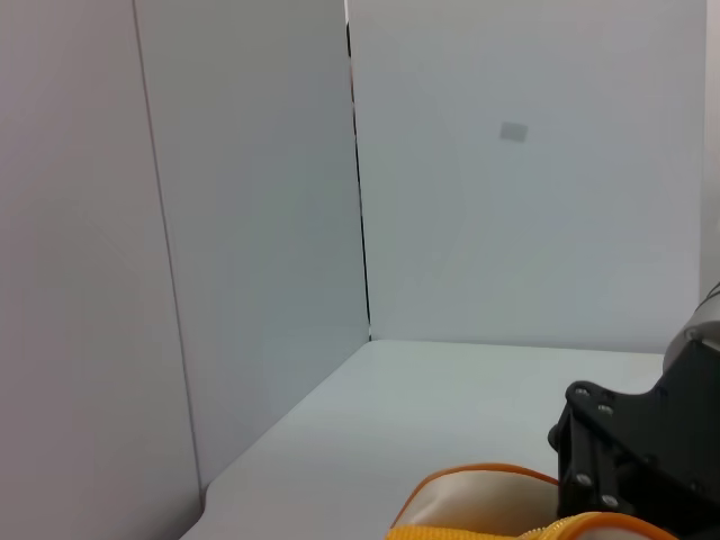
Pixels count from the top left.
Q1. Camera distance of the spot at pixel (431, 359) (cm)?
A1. 85.3 centimetres.

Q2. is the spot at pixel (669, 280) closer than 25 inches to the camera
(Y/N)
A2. N.

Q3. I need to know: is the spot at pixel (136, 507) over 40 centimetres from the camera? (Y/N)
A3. Y.

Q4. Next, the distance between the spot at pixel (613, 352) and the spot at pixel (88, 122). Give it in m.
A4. 0.648 metres.

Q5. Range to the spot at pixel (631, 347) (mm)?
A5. 834 millimetres.

